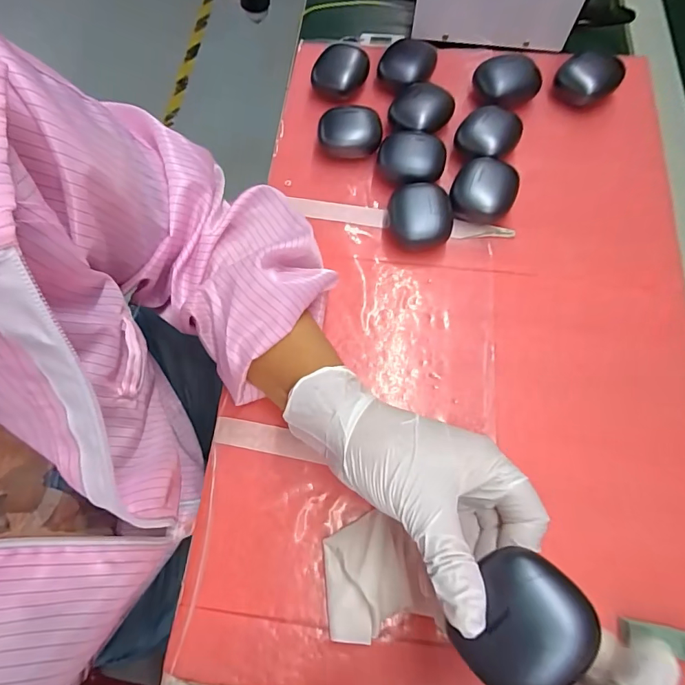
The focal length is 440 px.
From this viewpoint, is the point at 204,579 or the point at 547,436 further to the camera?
the point at 547,436

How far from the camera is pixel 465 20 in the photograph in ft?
1.507

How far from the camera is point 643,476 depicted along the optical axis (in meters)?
0.308

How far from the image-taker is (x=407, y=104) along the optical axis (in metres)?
0.408

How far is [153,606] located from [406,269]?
37.1cm

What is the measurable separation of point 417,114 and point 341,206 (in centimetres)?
11.2

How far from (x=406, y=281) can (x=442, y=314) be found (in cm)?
4.0

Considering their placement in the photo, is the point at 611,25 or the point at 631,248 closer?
the point at 631,248

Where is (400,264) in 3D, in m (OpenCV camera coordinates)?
(0.046, -0.064, 0.369)

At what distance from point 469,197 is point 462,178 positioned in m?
0.023

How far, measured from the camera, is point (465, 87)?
0.450m

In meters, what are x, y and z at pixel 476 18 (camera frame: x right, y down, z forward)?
(0.131, -0.322, 0.456)

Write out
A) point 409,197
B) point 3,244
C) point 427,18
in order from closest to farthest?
point 3,244, point 409,197, point 427,18

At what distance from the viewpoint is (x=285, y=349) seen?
26.5cm

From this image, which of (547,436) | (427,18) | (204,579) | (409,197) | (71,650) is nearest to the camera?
(71,650)

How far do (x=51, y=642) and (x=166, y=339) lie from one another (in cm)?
28.7

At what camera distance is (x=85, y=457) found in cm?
17.2

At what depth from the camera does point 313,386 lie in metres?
0.242

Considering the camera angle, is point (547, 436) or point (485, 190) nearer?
point (547, 436)

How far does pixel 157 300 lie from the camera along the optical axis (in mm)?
316

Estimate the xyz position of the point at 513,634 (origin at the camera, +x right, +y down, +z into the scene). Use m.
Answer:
(0.068, 0.118, 0.180)

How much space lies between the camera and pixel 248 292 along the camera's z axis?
0.857ft

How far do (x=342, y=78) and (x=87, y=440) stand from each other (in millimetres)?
404
